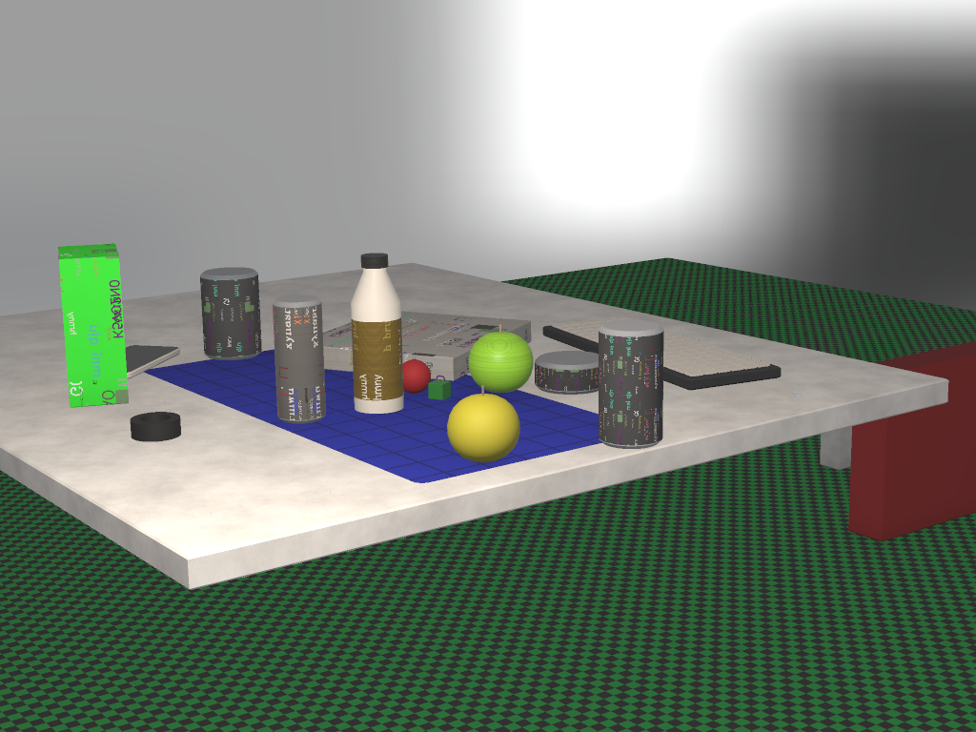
Prompt: Could you tell me how far apart the can seen at 299,358 and the bottle seen at 376,339 really are? Roughly is fine.
Response: 0.1 meters

Prompt: Any idea how far the spot at pixel 209,639 is from the ball seen at 416,376?
Options: 3.0 meters | 1.7 meters
Response: 1.7 meters

Prompt: I'd like the distance from the camera to the ball seen at 416,376.
Options: 1.8 meters | 3.3 meters | 1.0 meters | 0.6 meters
Response: 1.8 meters

Prompt: farther from camera: the spot at pixel 209,639 than the can seen at 299,358?
Options: No | Yes
Response: Yes

Prompt: Give me the depth of the spot at pixel 849,666.
Options: 4.8 meters | 3.1 meters | 2.1 meters | 7.3 meters
Response: 3.1 meters

Prompt: Depth reading at the spot at pixel 605,376?
Options: 3.1 meters | 1.6 meters | 11.6 meters | 6.0 meters
Response: 1.6 meters

